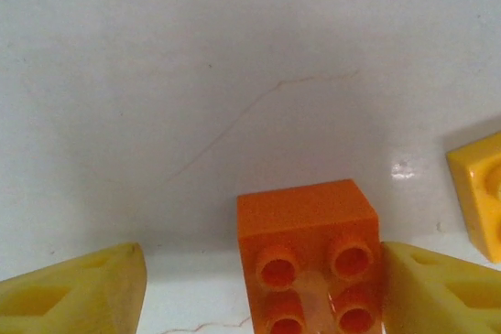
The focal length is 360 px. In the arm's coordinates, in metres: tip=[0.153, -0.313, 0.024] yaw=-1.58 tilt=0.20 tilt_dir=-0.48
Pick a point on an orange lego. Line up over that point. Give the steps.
Orange lego: pixel (307, 230)
Spot straight below the gripper: (258, 260)
Error right in the image ~ 0.010 m
Error up in the image ~ 0.016 m
Image right, in the arm's axes = (cos(yaw), sin(yaw)) = (cos(-1.58), sin(-1.58)) = (-0.009, -1.000)
Image up, in the arm's axes = (-sin(yaw), cos(yaw)) = (1.000, -0.009)
Move = error right * image right + error up * image up = 0.010 * (-0.009, -1.000) + 0.016 * (1.000, -0.009) = (0.016, -0.010) m
Goal = tip + move = (0.153, -0.313) + (0.016, -0.010) = (0.169, -0.323) m
Distance to move = sqrt(0.016**2 + (-0.010)**2) = 0.019 m
Lined up before moving (within 0.02 m)? 0.019 < 0.02, so yes
